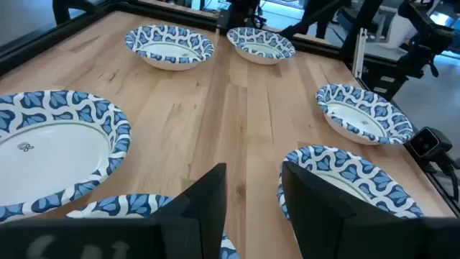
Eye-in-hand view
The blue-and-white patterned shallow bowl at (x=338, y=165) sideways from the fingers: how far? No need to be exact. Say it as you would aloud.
fourteen centimetres right
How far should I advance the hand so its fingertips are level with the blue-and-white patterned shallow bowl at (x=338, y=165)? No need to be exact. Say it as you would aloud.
twenty centimetres
